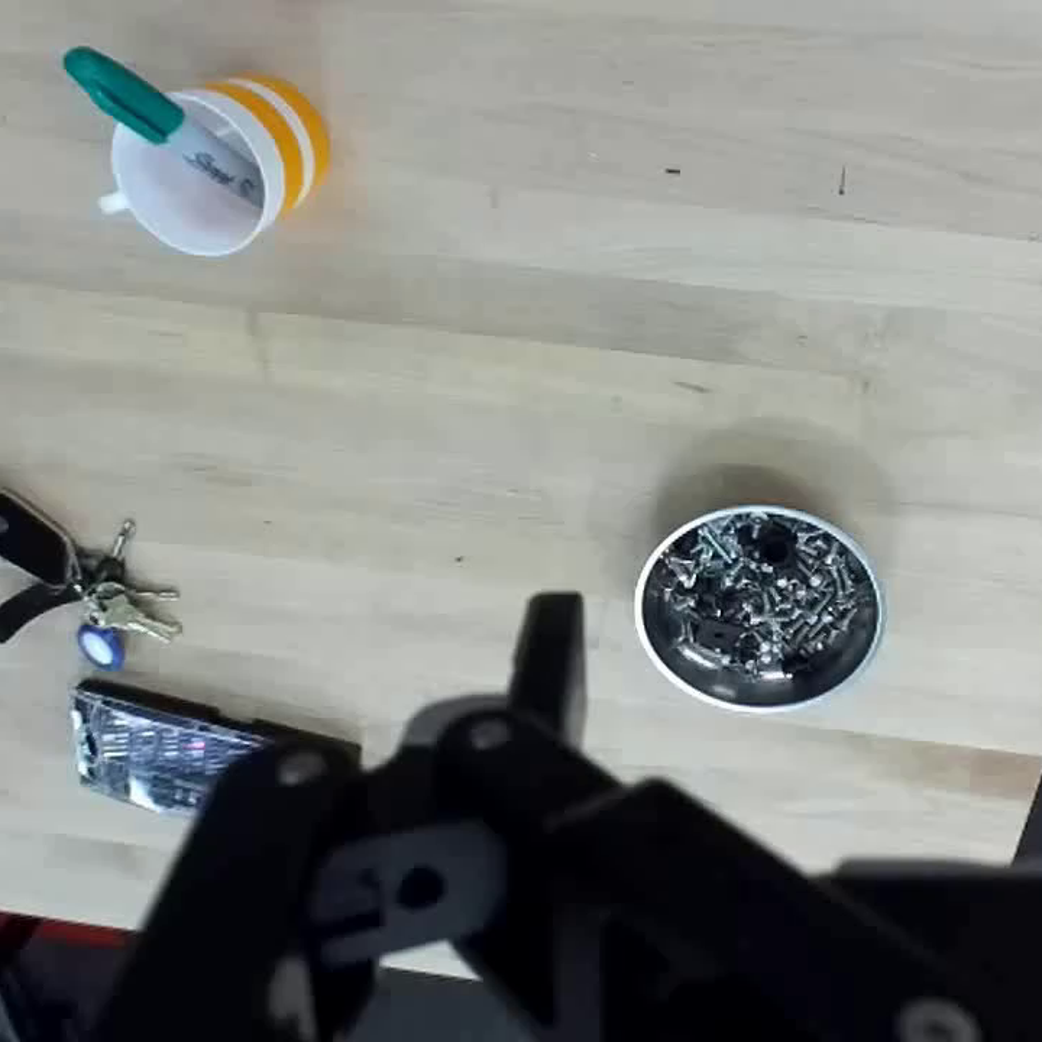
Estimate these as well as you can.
For my lab report, what is the width of the metal bowl?

0.148 metres

